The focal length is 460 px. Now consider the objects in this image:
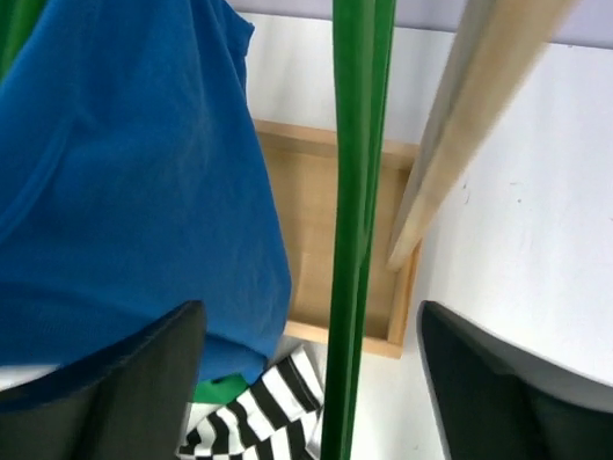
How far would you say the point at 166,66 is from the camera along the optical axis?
210 millimetres

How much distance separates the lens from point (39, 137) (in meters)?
0.133

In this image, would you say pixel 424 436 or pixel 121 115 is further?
pixel 424 436

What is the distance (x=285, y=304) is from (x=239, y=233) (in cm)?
15.9

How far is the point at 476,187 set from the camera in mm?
551

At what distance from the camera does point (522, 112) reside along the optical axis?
0.565 m

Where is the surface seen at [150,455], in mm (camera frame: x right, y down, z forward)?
(-35, 50, 99)

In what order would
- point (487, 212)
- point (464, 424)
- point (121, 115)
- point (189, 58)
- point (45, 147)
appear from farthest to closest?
point (487, 212)
point (189, 58)
point (121, 115)
point (45, 147)
point (464, 424)

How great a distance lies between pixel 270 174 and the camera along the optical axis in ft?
1.902

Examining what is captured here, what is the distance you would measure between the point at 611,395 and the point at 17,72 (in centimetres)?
15.9

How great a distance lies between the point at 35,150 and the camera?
0.427ft

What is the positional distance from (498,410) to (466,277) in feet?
1.552

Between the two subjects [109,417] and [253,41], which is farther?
[253,41]

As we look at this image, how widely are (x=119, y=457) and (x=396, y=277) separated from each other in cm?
45.0

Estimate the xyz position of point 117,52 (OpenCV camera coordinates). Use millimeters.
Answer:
(-74, -70, 182)

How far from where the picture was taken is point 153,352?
10.2 cm

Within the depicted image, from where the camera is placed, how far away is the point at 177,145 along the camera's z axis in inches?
8.19

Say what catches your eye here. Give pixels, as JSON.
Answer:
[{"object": "empty green hanger", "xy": [351, 199]}]
